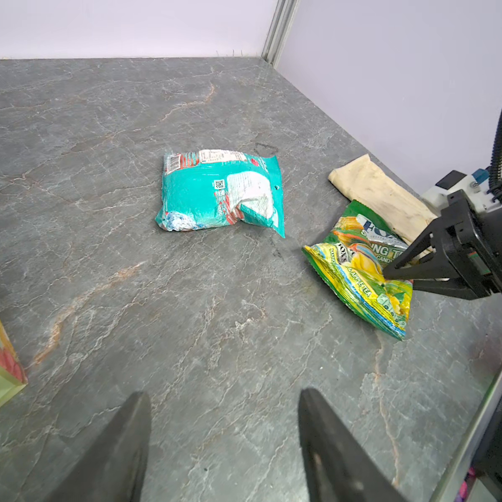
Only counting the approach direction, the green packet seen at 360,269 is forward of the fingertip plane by 22 cm.
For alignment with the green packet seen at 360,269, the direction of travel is right.
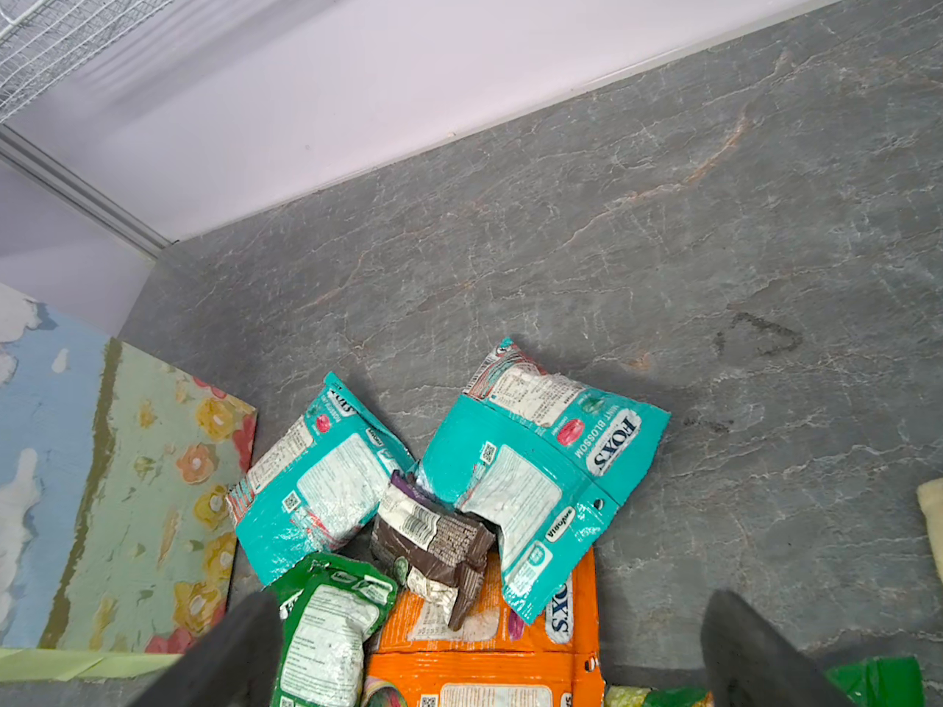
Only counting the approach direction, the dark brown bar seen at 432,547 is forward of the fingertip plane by 16 cm.
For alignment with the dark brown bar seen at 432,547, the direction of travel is left.
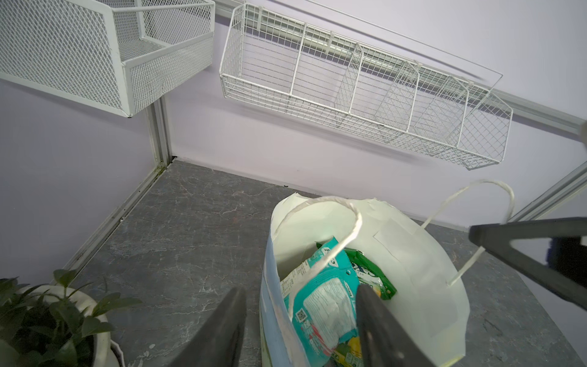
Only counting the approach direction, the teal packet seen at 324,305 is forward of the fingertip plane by 10 cm.
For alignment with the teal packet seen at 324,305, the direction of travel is right.
